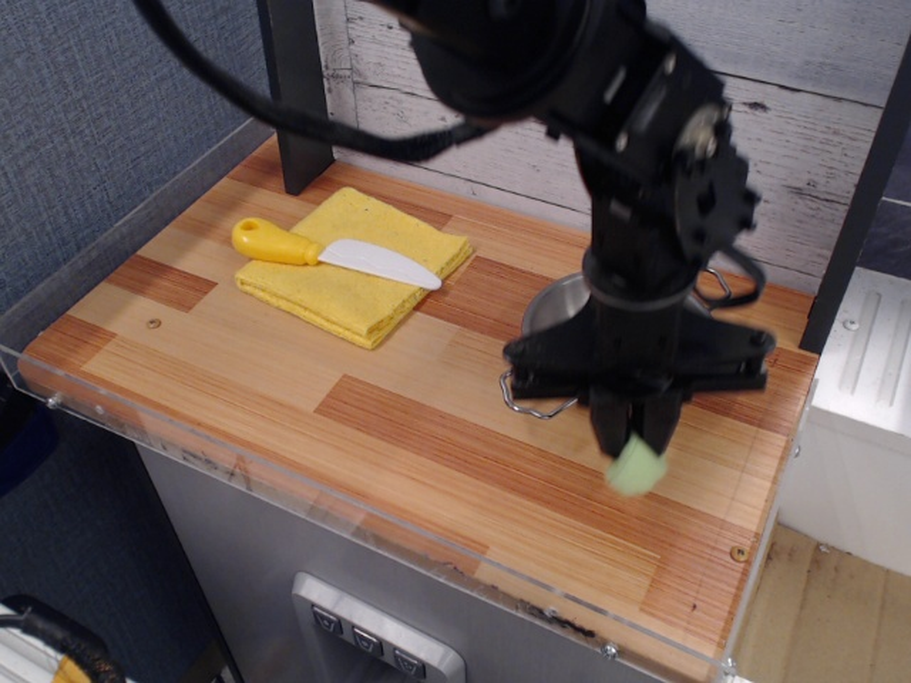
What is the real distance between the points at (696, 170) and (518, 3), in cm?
9.6
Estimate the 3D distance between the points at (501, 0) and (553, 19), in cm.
1.2
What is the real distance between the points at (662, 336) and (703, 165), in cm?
8.3
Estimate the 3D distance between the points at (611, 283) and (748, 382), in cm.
8.7
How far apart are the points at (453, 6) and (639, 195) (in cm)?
13.0
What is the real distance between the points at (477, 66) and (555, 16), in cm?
2.0
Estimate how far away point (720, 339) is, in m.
0.335
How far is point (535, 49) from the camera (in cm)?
17.6
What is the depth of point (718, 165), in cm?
25.5
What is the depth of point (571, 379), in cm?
35.4
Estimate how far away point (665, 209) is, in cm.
27.1
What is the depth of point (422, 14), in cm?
15.8
